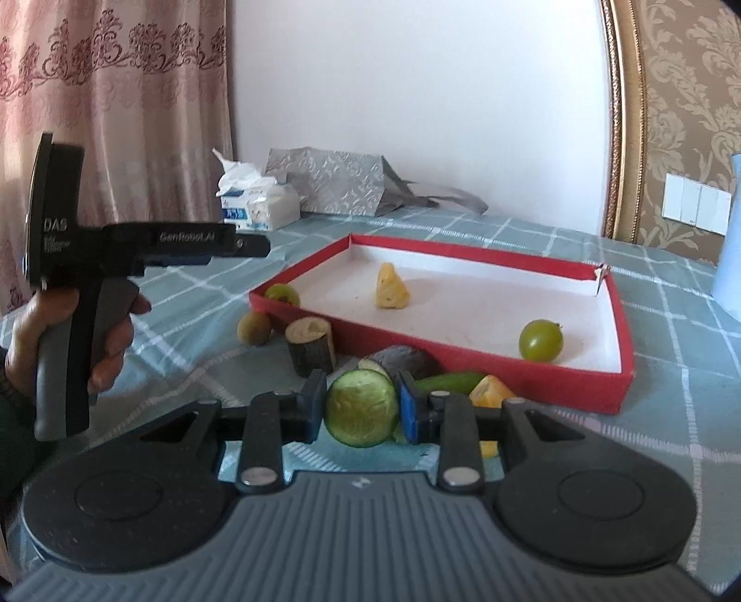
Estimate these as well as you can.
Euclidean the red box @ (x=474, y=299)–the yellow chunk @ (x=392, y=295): 87 mm
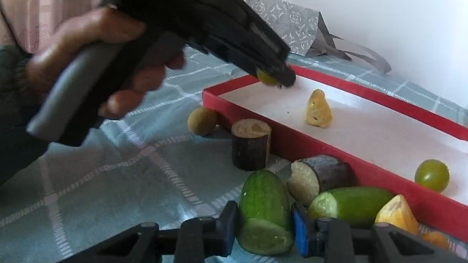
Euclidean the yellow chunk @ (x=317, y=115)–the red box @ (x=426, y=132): 169 mm
